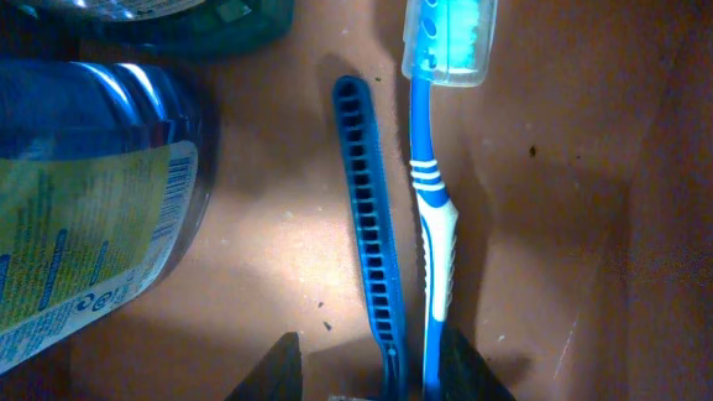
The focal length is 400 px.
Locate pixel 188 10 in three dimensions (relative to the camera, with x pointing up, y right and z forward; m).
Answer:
(0.044, -0.039, 0.093)

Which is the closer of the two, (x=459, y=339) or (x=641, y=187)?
(x=459, y=339)

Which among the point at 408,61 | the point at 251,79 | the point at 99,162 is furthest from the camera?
the point at 251,79

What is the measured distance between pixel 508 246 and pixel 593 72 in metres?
0.06

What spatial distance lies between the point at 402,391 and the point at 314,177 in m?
0.08

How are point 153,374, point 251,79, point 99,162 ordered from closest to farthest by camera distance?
point 99,162
point 251,79
point 153,374

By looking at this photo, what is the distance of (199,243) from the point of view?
0.488 feet

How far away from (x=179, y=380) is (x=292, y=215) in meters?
0.09

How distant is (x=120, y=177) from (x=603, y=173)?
0.435ft

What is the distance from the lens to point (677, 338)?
9.0cm

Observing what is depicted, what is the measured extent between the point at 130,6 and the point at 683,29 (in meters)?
0.14

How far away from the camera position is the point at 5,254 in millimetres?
71

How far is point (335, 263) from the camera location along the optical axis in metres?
0.14

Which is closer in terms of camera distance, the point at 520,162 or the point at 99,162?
the point at 99,162

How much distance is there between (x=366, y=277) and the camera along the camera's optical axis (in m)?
0.13

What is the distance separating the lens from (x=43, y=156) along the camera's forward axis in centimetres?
7.3

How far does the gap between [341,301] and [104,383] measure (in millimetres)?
114

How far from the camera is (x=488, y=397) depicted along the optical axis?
6.3 cm

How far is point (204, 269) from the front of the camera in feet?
0.49

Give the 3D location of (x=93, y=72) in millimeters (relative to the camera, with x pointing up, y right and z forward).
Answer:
(31, -64, 97)

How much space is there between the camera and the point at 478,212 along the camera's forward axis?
129 millimetres

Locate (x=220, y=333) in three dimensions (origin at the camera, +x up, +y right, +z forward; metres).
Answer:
(-0.052, -0.053, 0.154)
